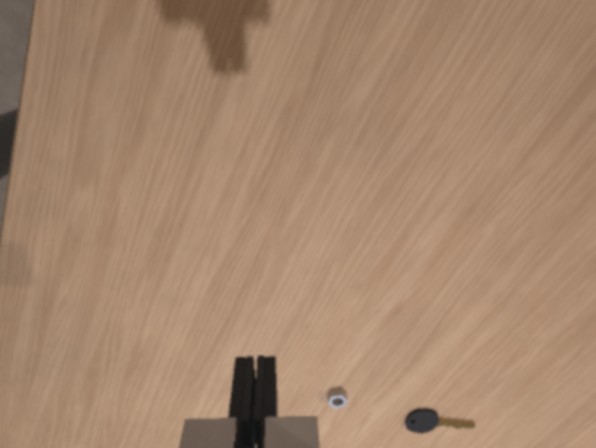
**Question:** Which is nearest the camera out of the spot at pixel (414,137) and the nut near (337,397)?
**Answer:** The spot at pixel (414,137).

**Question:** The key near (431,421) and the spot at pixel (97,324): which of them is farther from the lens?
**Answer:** The key near (431,421).

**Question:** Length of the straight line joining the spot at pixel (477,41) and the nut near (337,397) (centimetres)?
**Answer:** 23.6 centimetres.

